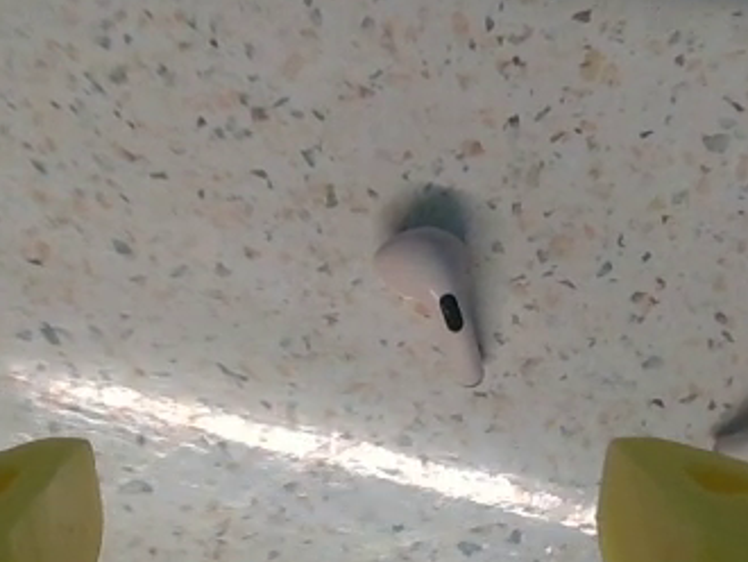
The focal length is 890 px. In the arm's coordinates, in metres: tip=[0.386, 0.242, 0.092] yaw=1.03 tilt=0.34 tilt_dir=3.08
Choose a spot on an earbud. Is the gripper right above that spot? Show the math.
Earbud: pixel (425, 266)
Going straight down, the gripper lands at: (406, 283)
Error right in the image ≈ 0.003 m
Error up in the image ≈ 0.004 m
Image right, in the arm's axes = (cos(yaw), sin(yaw)) = (cos(1.03), sin(1.03)) = (0.515, 0.857)
Image up, in the arm's axes = (-sin(yaw), cos(yaw)) = (-0.857, 0.515)
Move = error right · image right + error up · image up = 0.003 · (0.515, 0.857) + 0.004 · (-0.857, 0.515) = (-0.002, 0.005) m
Goal = tip + move = (0.386, 0.242) + (-0.002, 0.005) = (0.384, 0.247) m
Distance to move = √((-0.002)² + 0.005²) = 0.005 m
Lined up (within 0.02 m)? 0.005 < 0.02, so yes
